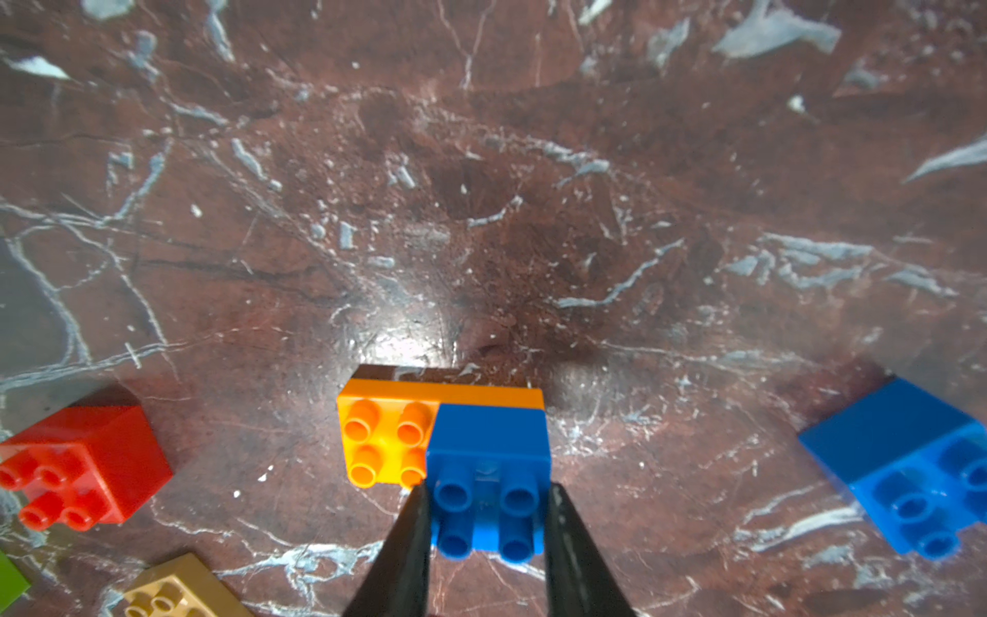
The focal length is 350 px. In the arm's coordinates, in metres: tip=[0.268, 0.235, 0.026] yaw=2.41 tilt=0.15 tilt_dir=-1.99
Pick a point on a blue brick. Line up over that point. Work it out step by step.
Blue brick: pixel (488, 454)
Going straight down, the gripper lands at: (487, 500)
Gap right in the picture ≈ 0.000 m
Gap up in the picture ≈ 0.019 m
Picture right, in the arm's axes = (cos(yaw), sin(yaw)) = (cos(2.41), sin(2.41)) = (-0.744, 0.668)
Picture up, in the arm's axes = (-sin(yaw), cos(yaw)) = (-0.668, -0.744)
Move = gap right · picture right + gap up · picture up = 0.000 · (-0.744, 0.668) + 0.019 · (-0.668, -0.744) = (-0.013, -0.014) m
New position = tip + move = (0.268, 0.235) + (-0.013, -0.014) = (0.255, 0.221) m
Distance to move = √((-0.013)² + (-0.014)²) = 0.019 m
Lined up already (within 0.02 m)? 0.019 < 0.02, so yes
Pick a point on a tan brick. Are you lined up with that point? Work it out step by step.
Tan brick: pixel (176, 590)
Going straight down, the gripper lands at: (487, 500)
Gap right in the picture ≈ -0.130 m
Gap up in the picture ≈ -0.075 m
Picture right, in the arm's axes = (cos(yaw), sin(yaw)) = (cos(2.41), sin(2.41)) = (-0.744, 0.668)
Picture up, in the arm's axes = (-sin(yaw), cos(yaw)) = (-0.668, -0.744)
Move = gap right · picture right + gap up · picture up = -0.130 · (-0.744, 0.668) + (-0.075) · (-0.668, -0.744) = (0.147, -0.031) m
New position = tip + move = (0.268, 0.235) + (0.147, -0.031) = (0.415, 0.204) m
Distance to move = √(0.147² + (-0.031)²) = 0.150 m
Lined up (within 0.02 m)? 0.150 ≥ 0.02, so no
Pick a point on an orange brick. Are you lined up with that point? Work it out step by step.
Orange brick: pixel (382, 442)
Going straight down, the gripper lands at: (487, 500)
Gap right in the picture ≈ -0.033 m
Gap up in the picture ≈ 0.005 m
Picture right, in the arm's axes = (cos(yaw), sin(yaw)) = (cos(2.41), sin(2.41)) = (-0.744, 0.668)
Picture up, in the arm's axes = (-sin(yaw), cos(yaw)) = (-0.668, -0.744)
Move = gap right · picture right + gap up · picture up = -0.033 · (-0.744, 0.668) + 0.005 · (-0.668, -0.744) = (0.021, -0.026) m
New position = tip + move = (0.268, 0.235) + (0.021, -0.026) = (0.289, 0.209) m
Distance to move = √(0.021² + (-0.026)²) = 0.033 m
Lined up (within 0.02 m)? 0.033 ≥ 0.02, so no
